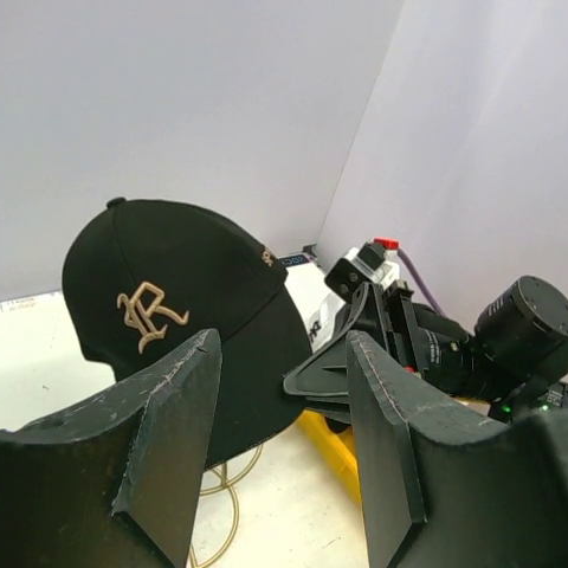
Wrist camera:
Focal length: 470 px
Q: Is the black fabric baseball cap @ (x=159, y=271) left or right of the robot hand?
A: left
